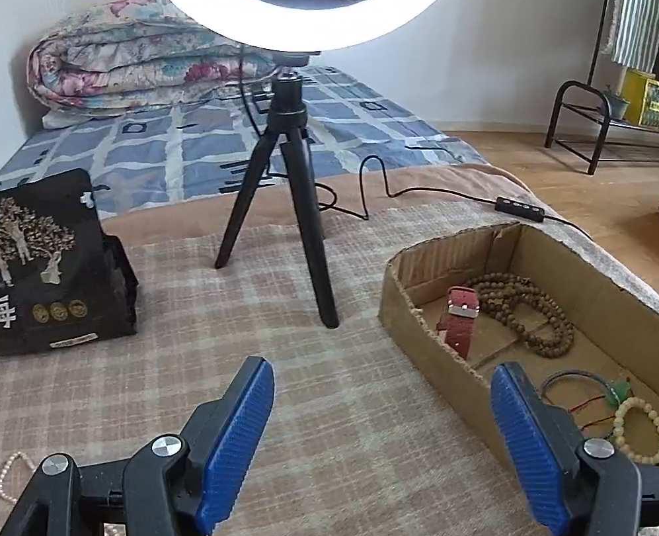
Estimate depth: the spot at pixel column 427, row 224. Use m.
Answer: about 0.468 meters
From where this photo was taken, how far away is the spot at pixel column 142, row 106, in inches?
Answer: about 36.3 inches
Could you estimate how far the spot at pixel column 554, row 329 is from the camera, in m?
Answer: about 0.321 meters
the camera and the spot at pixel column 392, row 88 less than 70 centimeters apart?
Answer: no
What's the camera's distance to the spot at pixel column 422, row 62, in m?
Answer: about 1.594 meters
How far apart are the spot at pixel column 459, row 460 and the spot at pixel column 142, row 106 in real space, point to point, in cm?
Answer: about 104.6 centimeters
